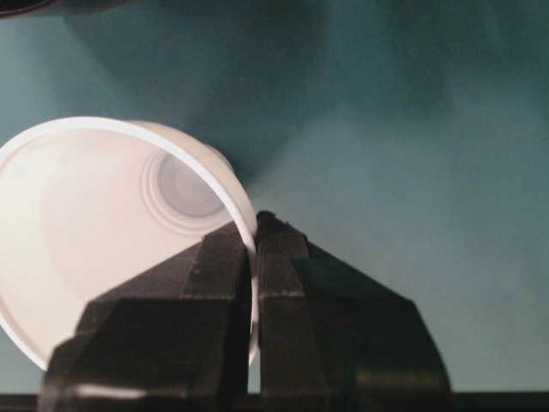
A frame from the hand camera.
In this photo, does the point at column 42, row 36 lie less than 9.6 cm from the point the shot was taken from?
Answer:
No
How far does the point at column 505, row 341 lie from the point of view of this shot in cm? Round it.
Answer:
Roughly 22 cm
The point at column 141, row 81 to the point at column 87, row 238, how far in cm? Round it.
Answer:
Roughly 7 cm
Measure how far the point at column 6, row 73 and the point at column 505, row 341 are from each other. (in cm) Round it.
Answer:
Roughly 22 cm
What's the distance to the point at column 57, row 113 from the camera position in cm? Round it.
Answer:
Roughly 20 cm
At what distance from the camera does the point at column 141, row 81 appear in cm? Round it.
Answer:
Roughly 19 cm
